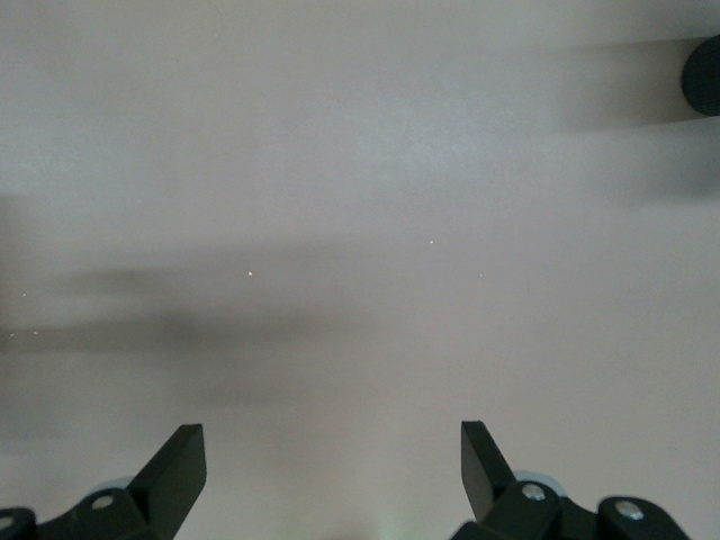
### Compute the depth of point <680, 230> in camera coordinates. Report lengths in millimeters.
Its depth is about 576 millimeters.

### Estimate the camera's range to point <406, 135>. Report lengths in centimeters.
The depth is 55.2 centimeters.

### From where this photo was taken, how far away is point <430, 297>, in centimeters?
It's 59.5 centimeters away.

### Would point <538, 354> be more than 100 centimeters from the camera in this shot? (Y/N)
N.

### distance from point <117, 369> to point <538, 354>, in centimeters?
approx 59.7 centimeters

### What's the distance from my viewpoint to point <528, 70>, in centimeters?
Roughly 53.7 centimeters.

